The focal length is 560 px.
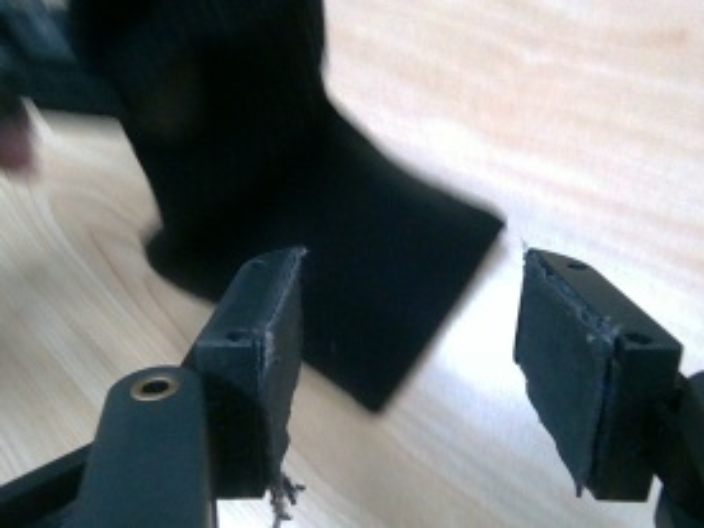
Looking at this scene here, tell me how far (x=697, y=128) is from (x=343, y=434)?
0.570ft

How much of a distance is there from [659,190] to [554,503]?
11.7cm

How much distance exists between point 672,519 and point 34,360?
220mm

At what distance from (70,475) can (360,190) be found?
175mm

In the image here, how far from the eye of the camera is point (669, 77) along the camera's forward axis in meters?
0.226

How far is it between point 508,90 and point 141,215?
0.568 ft

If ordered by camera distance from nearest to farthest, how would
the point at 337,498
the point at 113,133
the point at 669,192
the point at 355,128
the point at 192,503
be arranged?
the point at 192,503
the point at 337,498
the point at 669,192
the point at 355,128
the point at 113,133

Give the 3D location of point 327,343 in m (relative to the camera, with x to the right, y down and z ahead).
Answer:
(-0.008, 0.027, 0.191)

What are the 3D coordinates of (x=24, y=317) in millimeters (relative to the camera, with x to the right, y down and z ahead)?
(-136, 22, 229)

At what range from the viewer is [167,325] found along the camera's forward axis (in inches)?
8.29

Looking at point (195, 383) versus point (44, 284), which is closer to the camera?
point (195, 383)

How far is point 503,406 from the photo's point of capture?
16.5 cm

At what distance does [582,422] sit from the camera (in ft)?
0.256

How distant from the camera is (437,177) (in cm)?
22.5

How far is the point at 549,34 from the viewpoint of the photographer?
0.852ft

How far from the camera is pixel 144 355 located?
20.5cm

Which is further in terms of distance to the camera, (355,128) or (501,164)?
(355,128)

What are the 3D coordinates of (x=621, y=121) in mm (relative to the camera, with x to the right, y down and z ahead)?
(107, -57, 219)

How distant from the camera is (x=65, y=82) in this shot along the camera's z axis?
138 millimetres

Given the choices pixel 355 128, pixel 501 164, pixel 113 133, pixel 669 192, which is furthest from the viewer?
pixel 113 133

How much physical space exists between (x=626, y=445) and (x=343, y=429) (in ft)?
0.359

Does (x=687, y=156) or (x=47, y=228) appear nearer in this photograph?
(x=687, y=156)

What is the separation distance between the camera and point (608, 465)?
0.247ft
